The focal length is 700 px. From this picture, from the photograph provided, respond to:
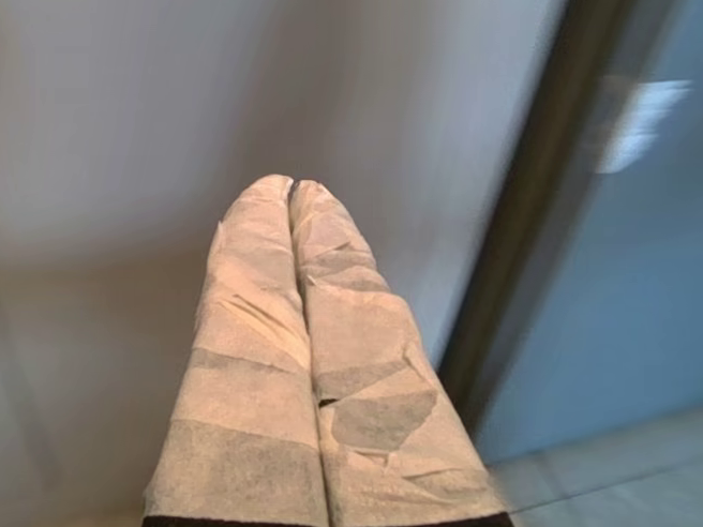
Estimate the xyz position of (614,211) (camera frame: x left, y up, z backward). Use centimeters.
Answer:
(-25.1, 5.2, -73.8)

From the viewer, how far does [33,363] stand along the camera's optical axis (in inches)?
26.52

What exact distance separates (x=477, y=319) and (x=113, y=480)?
1.726 ft

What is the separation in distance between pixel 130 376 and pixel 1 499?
0.892 ft

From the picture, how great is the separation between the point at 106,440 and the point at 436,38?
0.597 meters

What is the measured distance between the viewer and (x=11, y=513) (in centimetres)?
86.4

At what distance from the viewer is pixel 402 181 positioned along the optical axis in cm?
71.3

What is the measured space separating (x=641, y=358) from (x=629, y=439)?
25.3cm

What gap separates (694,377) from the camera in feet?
3.799

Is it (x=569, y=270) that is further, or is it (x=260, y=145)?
(x=569, y=270)

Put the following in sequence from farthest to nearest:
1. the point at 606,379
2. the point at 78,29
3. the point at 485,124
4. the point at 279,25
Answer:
the point at 606,379
the point at 485,124
the point at 279,25
the point at 78,29

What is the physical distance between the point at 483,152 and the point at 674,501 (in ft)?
2.360

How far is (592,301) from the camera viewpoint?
0.853m

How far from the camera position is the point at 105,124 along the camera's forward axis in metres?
0.518

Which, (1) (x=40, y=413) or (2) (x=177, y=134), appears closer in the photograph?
(2) (x=177, y=134)

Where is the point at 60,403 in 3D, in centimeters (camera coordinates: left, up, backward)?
(32.3, -15.6, -73.9)

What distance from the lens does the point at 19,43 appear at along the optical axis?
0.444 metres

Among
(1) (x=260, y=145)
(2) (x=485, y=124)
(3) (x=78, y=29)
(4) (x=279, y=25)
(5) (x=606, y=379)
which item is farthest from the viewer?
(5) (x=606, y=379)

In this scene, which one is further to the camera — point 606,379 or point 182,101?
point 606,379

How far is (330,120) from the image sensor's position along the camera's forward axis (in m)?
0.616

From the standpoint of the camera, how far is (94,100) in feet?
1.638

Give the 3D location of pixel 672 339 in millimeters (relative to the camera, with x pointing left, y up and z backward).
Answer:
(-416, -99, -1020)

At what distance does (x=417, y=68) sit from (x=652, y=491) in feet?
2.773
